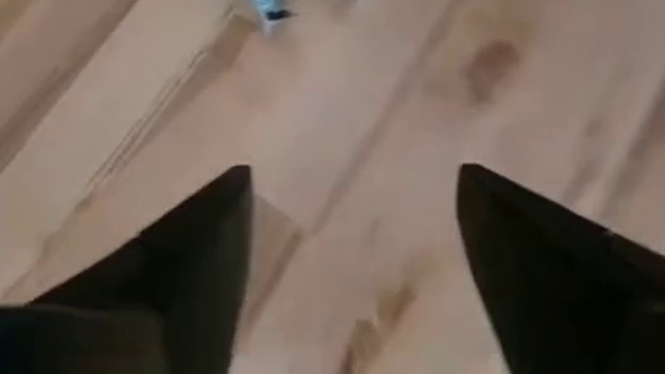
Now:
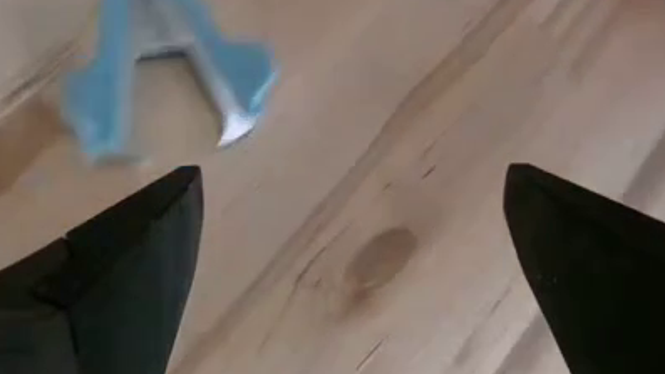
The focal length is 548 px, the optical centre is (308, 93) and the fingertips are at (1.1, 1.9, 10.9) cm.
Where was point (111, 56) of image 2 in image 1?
out of view
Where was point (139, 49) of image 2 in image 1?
out of view
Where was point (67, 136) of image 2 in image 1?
[256, 30]
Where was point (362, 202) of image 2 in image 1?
[460, 29]
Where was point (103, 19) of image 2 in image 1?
out of view
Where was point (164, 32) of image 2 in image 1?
out of view
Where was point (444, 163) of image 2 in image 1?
out of view
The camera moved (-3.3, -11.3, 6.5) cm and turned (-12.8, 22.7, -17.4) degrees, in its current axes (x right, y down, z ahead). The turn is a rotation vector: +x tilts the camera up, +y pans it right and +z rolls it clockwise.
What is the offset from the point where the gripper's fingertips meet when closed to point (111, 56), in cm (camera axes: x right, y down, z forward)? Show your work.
Same point in image 1: out of view, so can't triangulate
Depth ≈ 13.5 cm
Right of the camera = (x - centre x) × depth / focal length = (111 - 308) × 13.5 / 548 = -4.9 cm
Down from the camera = (y - centre y) × depth / focal length = (56 - 93) × 13.5 / 548 = -0.9 cm
From the fingertips = (right, down, depth) - fingertips = (-4.9, -0.9, 13.5) - (1.1, 1.9, 10.9) = (-6.0, -2.8, 2.6) cm
Between the fingers? no
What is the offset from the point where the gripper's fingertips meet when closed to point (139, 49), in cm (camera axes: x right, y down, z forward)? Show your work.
Same point in image 1: out of view, so can't triangulate
Depth ≈ 14.4 cm
Right of the camera = (x - centre x) × depth / focal length = (139 - 308) × 14.4 / 548 = -4.4 cm
Down from the camera = (y - centre y) × depth / focal length = (49 - 93) × 14.4 / 548 = -1.2 cm
From the fingertips = (right, down, depth) - fingertips = (-4.4, -1.2, 14.4) - (1.1, 1.9, 10.9) = (-5.5, -3.1, 3.5) cm
Between the fingers? no
